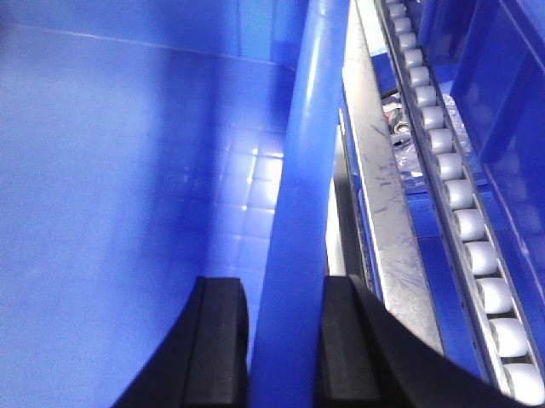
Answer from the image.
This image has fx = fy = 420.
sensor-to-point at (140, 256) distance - 27.1 cm
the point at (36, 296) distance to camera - 25.9 cm
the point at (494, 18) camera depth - 35.8 cm
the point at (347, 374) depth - 7.9 cm
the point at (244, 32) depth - 32.0 cm
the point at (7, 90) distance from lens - 31.1 cm
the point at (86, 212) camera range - 28.1 cm
